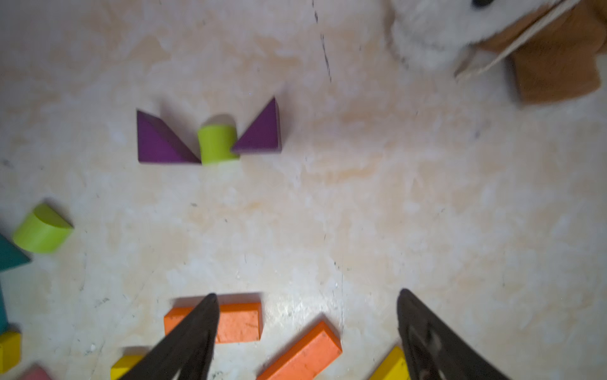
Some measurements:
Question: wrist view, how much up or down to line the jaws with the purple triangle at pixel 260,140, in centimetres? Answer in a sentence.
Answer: Viewed through the wrist-mounted camera, the purple triangle at pixel 260,140 is displaced vertically from the gripper's boresight by 4.1 cm up.

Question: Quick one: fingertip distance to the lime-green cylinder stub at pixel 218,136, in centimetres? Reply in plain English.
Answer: Distance from the fingertips to the lime-green cylinder stub at pixel 218,136: 15.8 cm.

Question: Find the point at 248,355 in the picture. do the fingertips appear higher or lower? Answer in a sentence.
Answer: The fingertips are higher in the picture.

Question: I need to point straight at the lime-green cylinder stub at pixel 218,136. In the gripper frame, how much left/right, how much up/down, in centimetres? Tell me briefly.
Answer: It's 8.0 cm left and 4.0 cm up.

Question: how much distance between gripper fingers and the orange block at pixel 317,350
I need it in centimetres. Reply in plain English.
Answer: Straight-line range from the fingertips to the orange block at pixel 317,350: 14.3 cm.

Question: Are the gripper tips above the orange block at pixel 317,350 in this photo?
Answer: Yes.

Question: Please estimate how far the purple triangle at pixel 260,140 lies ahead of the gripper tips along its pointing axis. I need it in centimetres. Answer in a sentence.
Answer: The forward distance from the fingertips along the gripper's pointing direction to the purple triangle at pixel 260,140 is 11.5 cm.

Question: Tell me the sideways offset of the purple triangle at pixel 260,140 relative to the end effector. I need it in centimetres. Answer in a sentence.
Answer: Taken left-right from the claw, the purple triangle at pixel 260,140 is located 3.9 cm left.

